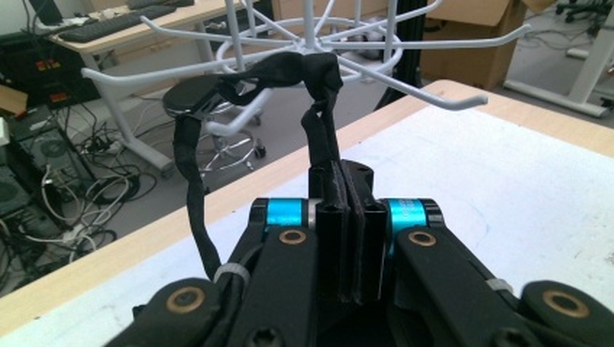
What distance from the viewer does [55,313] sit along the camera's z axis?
286 millimetres

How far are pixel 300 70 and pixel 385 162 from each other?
304mm

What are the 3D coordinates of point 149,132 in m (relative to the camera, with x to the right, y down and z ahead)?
(-0.940, -0.247, 1.870)

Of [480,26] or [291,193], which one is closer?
[291,193]

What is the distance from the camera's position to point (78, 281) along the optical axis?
13.09 inches

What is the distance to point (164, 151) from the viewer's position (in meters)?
1.69

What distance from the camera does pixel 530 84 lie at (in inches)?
78.10

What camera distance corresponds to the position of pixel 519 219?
1.059 ft

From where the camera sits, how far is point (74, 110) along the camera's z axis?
216.3 cm

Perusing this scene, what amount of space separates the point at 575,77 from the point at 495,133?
219.2 centimetres

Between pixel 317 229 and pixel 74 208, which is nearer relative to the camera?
pixel 317 229

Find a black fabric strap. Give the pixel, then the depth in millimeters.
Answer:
(319,93), 132 millimeters

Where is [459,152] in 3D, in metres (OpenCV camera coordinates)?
(0.203, -0.028, 0.417)

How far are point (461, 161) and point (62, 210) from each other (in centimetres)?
158.3

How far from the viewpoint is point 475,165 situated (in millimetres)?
393

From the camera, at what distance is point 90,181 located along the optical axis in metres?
1.45

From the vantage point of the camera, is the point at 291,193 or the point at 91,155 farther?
the point at 91,155

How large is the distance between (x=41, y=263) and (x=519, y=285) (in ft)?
4.92
